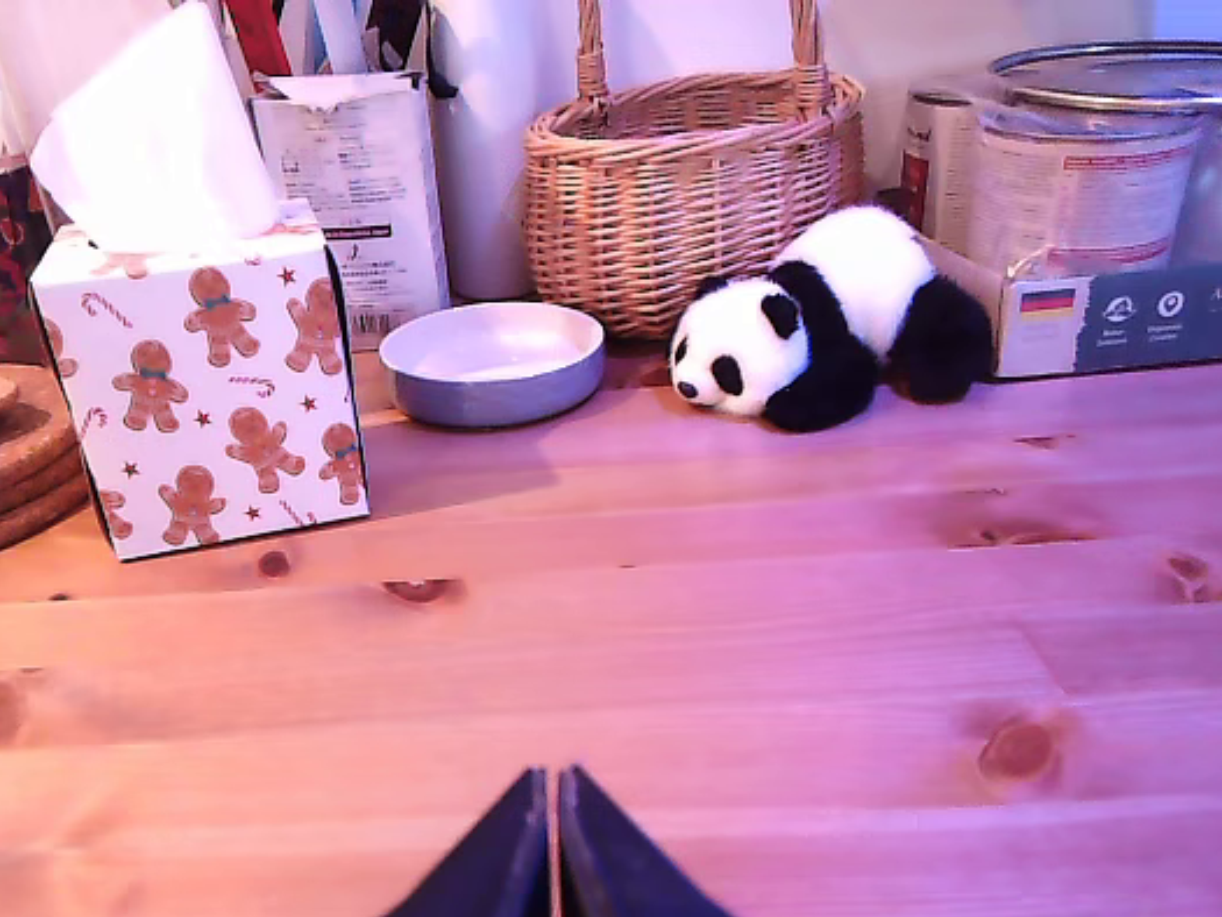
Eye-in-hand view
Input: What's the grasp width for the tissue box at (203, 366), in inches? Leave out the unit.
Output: 4.4
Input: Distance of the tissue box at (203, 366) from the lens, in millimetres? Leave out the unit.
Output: 427
